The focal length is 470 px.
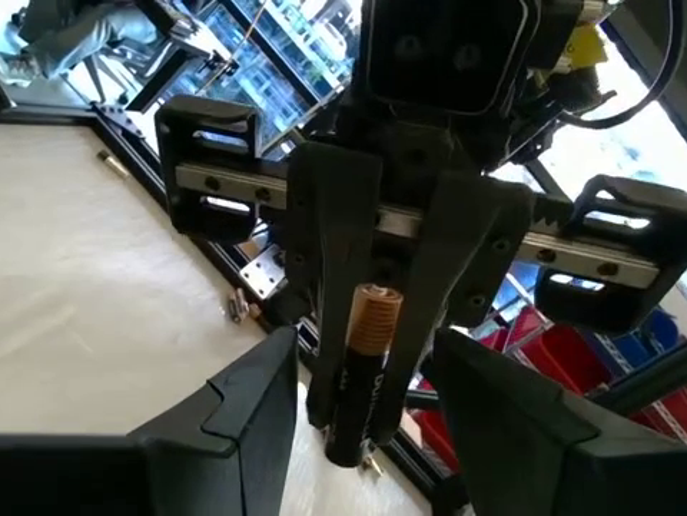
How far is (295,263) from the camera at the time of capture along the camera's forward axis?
168 millimetres

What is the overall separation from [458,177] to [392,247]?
2.9 centimetres

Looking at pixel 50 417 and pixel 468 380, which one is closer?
pixel 468 380

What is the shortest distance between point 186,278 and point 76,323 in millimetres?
179

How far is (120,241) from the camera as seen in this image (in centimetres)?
48.3

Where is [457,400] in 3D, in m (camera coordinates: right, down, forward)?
(0.021, 0.027, 0.088)

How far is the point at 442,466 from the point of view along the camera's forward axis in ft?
2.421

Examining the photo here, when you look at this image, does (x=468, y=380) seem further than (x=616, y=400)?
No

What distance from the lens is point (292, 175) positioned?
151 millimetres

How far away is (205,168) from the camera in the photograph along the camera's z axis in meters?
0.171

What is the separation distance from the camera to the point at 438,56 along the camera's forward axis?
14.9cm

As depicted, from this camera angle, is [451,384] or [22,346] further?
[22,346]

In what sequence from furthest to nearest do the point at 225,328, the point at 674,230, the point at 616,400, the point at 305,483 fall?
the point at 616,400 → the point at 225,328 → the point at 305,483 → the point at 674,230

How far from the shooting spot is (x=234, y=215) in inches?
7.48

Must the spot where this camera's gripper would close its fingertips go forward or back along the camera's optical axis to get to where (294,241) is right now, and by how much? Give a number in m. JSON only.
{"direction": "forward", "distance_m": 0.054}

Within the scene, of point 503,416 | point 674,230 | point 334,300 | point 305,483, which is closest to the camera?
point 503,416

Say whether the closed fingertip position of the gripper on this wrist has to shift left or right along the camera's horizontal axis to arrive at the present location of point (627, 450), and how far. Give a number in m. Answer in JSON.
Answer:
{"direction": "right", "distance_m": 0.028}

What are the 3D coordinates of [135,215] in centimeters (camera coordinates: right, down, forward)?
(-24.8, -5.0, 53.5)

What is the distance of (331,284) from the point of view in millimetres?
126

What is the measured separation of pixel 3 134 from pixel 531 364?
2.165m

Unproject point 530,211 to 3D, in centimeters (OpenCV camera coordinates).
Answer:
(5.6, -1.4, 14.2)

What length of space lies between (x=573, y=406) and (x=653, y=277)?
11.8cm

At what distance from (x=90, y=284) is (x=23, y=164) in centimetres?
14.7

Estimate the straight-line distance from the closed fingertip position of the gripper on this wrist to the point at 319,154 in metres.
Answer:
0.063

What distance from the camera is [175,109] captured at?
15.4 centimetres

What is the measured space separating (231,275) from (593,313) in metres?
0.504

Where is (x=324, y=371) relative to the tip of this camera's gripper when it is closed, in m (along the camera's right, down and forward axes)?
(-0.008, 0.007, 0.002)
